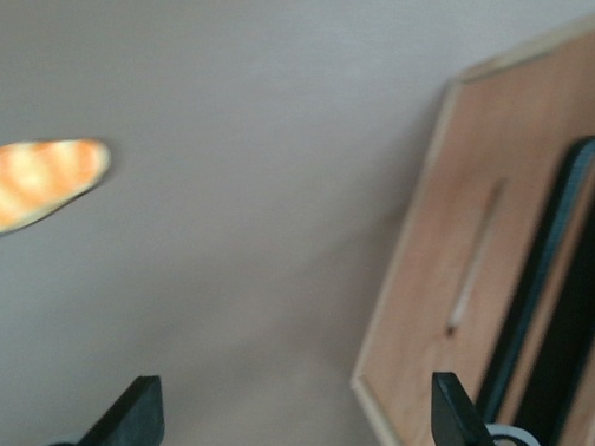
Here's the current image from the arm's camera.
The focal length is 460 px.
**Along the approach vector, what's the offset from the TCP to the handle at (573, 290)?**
About 50 millimetres, forward only.

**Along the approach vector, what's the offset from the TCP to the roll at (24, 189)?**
About 214 millimetres, forward only.

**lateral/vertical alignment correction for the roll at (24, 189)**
Slide 232 millimetres left and 37 millimetres up.

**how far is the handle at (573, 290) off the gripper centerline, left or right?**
I'd say 126 millimetres right.

